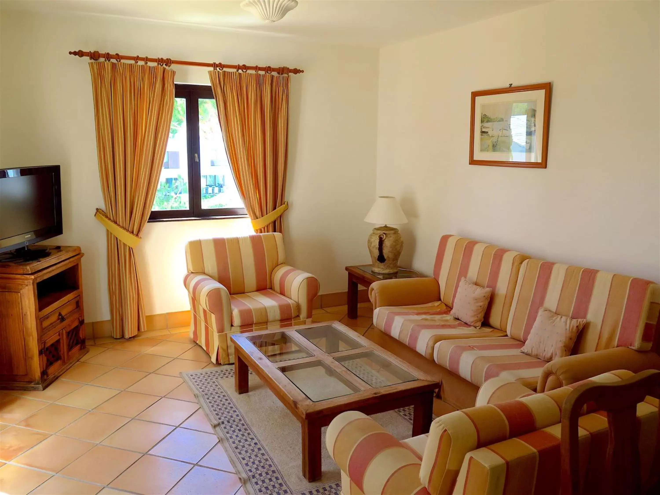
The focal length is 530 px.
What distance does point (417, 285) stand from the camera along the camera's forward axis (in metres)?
4.06

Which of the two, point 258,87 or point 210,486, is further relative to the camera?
point 258,87

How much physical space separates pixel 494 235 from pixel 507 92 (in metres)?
1.04

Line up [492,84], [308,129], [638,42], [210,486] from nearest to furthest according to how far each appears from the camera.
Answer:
[210,486] < [638,42] < [492,84] < [308,129]

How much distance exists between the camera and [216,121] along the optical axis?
464 cm

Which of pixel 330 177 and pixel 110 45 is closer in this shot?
pixel 110 45

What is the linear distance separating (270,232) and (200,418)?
1.98m

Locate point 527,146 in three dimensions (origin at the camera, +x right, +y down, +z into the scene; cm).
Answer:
(135, -70, 364)

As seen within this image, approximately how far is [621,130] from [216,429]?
9.41ft

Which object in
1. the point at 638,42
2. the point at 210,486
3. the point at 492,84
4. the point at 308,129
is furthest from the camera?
the point at 308,129

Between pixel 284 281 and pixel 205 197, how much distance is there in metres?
1.11

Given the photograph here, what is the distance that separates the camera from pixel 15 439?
2.84 m

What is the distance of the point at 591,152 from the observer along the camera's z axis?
3.23 m

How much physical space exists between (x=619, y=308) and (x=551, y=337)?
14.8 inches

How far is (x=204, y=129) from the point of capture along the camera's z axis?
461cm

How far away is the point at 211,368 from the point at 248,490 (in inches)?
58.1

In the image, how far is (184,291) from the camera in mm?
4668

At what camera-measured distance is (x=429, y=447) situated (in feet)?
5.13

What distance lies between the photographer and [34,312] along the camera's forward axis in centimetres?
333

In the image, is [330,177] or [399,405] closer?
[399,405]

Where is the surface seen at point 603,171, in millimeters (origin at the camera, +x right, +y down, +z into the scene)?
(1635, -454, 3172)

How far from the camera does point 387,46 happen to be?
5043mm

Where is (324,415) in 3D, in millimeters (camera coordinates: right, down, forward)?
(-25, 777, 2449)
